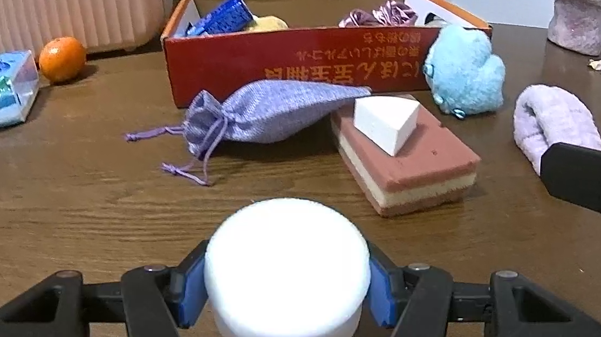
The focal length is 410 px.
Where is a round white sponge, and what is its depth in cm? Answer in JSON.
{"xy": [286, 275], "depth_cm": 12.2}
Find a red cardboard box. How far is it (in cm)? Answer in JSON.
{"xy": [291, 60], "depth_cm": 36.3}
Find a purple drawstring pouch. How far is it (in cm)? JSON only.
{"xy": [258, 117], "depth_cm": 28.4}
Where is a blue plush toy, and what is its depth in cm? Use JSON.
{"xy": [465, 74], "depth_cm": 33.5}
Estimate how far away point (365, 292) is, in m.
0.12
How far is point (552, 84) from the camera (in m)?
0.43
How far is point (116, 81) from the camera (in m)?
0.44
